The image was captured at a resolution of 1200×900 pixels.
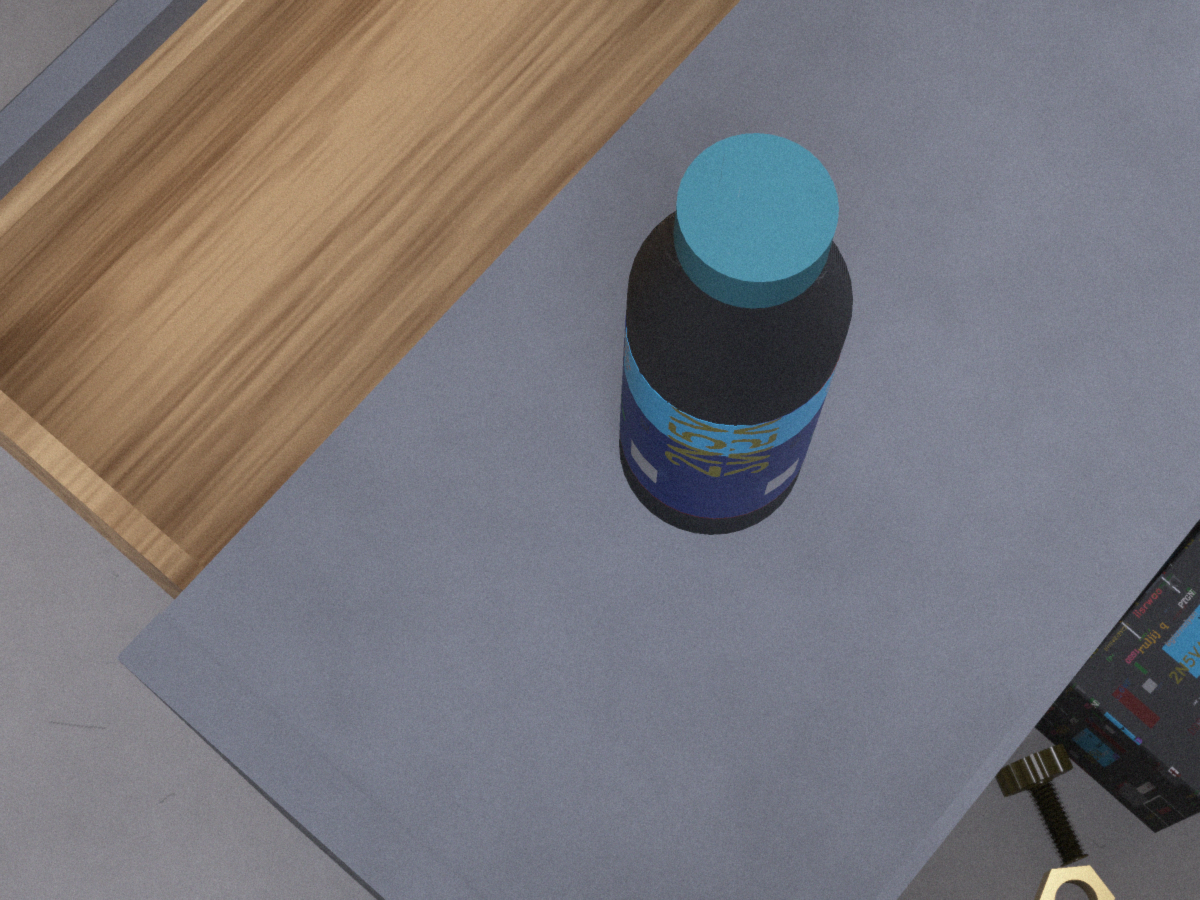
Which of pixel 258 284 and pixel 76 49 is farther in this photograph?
pixel 258 284

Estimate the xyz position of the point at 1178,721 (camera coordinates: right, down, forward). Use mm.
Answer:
(207, 97, 733)

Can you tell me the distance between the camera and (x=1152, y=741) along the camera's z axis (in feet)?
2.40

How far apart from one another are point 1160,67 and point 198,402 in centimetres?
29.4

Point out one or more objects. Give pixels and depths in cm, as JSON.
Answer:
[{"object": "bolt", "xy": [1039, 784], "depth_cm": 78.1}]

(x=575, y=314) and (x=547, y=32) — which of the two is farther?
(x=547, y=32)

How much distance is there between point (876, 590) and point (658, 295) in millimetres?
133

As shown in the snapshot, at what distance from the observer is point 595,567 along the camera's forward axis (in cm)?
50.6

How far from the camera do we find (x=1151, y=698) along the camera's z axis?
735 mm

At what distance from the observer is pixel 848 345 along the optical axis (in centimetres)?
52.4

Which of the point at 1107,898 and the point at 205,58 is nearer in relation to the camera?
the point at 205,58

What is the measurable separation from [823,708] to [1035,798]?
1.041 feet

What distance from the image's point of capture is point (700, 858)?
1.589 ft

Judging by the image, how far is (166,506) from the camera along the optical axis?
1.998ft

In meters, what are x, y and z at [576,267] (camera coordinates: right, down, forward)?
(-0.006, -0.047, 0.530)

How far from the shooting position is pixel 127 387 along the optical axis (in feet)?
2.04

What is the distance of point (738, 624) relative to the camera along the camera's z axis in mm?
502

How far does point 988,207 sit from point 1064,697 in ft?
0.90
